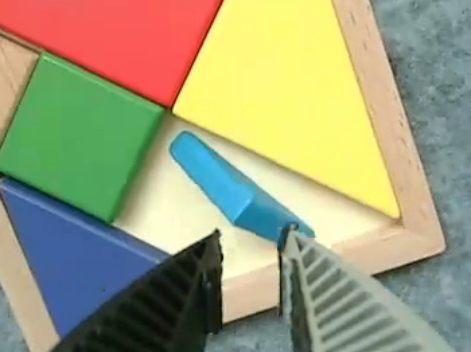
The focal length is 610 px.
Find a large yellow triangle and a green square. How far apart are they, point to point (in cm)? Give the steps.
Large yellow triangle: pixel (272, 82), depth ≈ 15.9 cm
Green square: pixel (81, 135), depth ≈ 16.2 cm
Difference across the image ≈ 5.3 cm
Depth difference = 16.2 − 15.9 = 0.3 cm
Distance = √(difference across the image² + depth difference²) = √(5.3² + 0.3²) = 5.3 cm
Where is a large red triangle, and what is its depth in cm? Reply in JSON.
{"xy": [119, 0], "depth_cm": 15.7}
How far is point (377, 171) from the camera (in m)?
0.162
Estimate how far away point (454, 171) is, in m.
0.171
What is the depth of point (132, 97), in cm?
16.0
